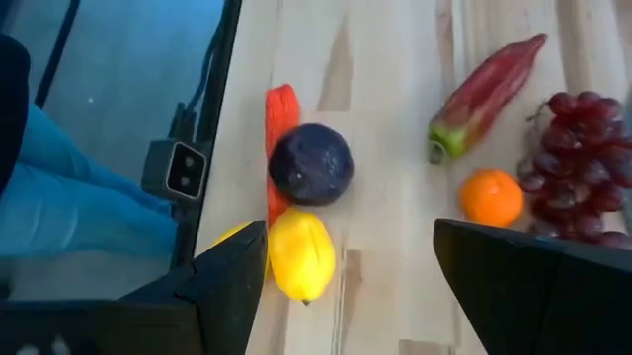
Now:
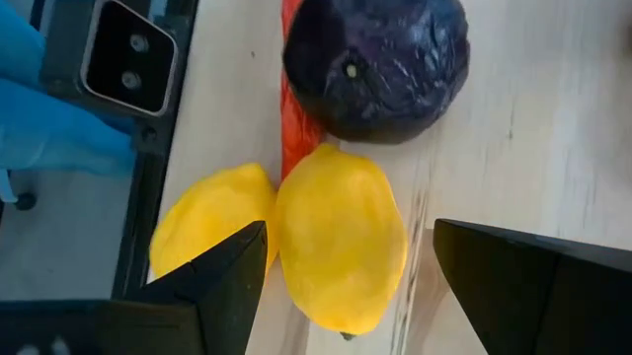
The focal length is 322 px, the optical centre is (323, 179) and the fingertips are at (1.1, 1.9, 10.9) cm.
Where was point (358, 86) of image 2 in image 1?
[303, 181]
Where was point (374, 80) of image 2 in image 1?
[309, 178]
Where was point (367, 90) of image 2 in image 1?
[307, 183]
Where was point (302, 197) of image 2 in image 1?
[279, 234]
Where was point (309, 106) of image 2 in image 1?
[281, 191]
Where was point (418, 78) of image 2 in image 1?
[328, 177]
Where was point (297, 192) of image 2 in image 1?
[277, 232]
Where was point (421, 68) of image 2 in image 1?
[328, 173]
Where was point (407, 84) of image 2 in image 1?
[324, 180]
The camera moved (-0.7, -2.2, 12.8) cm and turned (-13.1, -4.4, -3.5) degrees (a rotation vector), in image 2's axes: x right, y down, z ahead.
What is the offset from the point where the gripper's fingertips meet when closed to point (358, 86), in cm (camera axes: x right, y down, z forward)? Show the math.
Same point in image 1: (303, 181)
Lens distortion: small
Without the rotation = (303, 181) rotated by (13.1, 4.4, 3.5) degrees = (330, 106)
Parallax in x = 330 - 358 = -28 px
Pixels from centre = 330 - 323 = 7 px
Depth = (focal length · move right - pixels from centre · move ahead) / parallax = (322 · (-0.7) - 7 · 12.8) / (-28) = (-225.4 - 89.6) / (-28) = -315 / (-28) = 11.2 cm
Right of the camera = (x - centre x) · depth / focal length = (358 - 323) · 11.2 / 322 = 1.2 cm
Down from the camera = (y - centre y) · depth / focal length = (86 - 179) · 11.2 / 322 = -3.2 cm
Offset = (right, down, depth) - fingertips = (1.2, -3.2, 11.2) - (1.1, 1.9, 10.9) = (0.1, -5.1, 0.3) cm
Between the fingers? no
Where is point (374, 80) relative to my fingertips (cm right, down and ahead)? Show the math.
Same point in image 1: (309, 178)
Lens distortion: small
Without the rotation = (309, 178) rotated by (13.1, 4.4, 3.5) degrees = (336, 103)
Parallax in x = 336 - 374 = -38 px
Pixels from centre = 336 - 323 = 13 px
Depth = (focal length · move right - pixels from centre · move ahead) / parallax = (322 · (-0.7) - 13 · 12.8) / (-38) = (-225.4 - 166.4) / (-38) = -391.8 / (-38) = 10.3 cm
Right of the camera = (x - centre x) · depth / focal length = (374 - 323) · 10.3 / 322 = 1.6 cm
Down from the camera = (y - centre y) · depth / focal length = (80 - 179) · 10.3 / 322 = -3.2 cm
Offset = (right, down, depth) - fingertips = (1.6, -3.2, 10.3) - (1.1, 1.9, 10.9) = (0.5, -5.1, -0.6) cm
Between the fingers? no
